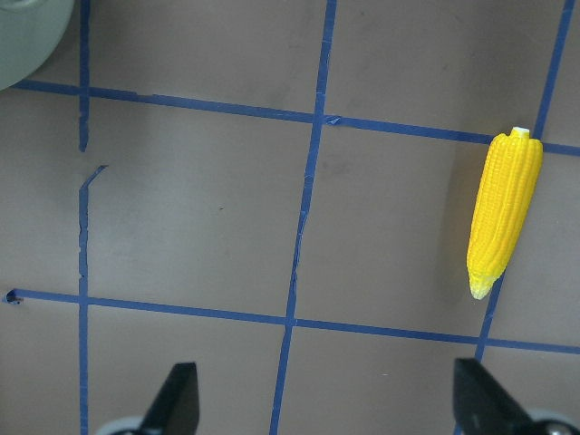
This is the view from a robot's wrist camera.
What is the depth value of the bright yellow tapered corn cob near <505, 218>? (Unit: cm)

42.8 centimetres, roughly.

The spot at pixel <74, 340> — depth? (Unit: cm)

Its depth is about 51.1 centimetres.

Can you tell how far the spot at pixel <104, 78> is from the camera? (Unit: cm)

Roughly 43.2 centimetres.

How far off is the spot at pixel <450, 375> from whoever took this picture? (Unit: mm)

Looks like 528 millimetres.

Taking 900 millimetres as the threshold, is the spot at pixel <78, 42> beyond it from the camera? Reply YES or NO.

NO.

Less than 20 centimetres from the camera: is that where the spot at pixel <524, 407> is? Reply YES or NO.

NO.

